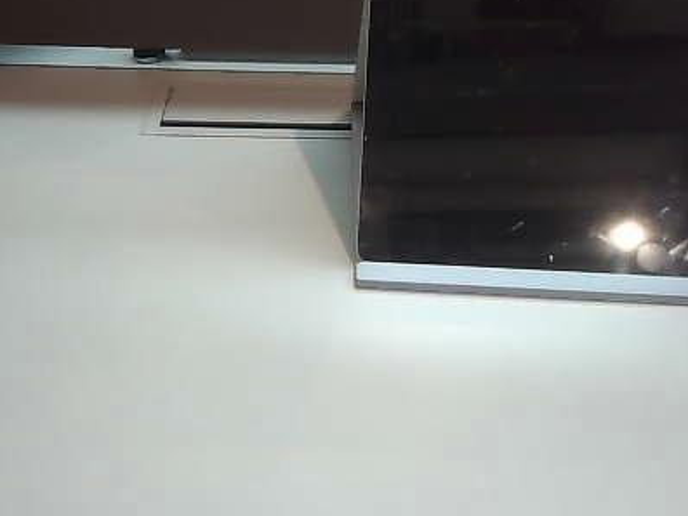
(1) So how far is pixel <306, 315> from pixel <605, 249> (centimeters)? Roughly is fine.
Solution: 17 cm
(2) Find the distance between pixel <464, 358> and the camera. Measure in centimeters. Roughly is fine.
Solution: 38 cm
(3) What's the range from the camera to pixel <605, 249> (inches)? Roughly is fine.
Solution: 17 in
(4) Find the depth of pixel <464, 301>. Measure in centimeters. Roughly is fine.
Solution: 42 cm
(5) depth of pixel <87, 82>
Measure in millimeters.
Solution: 682 mm
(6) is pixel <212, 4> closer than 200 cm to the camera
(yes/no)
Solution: Yes
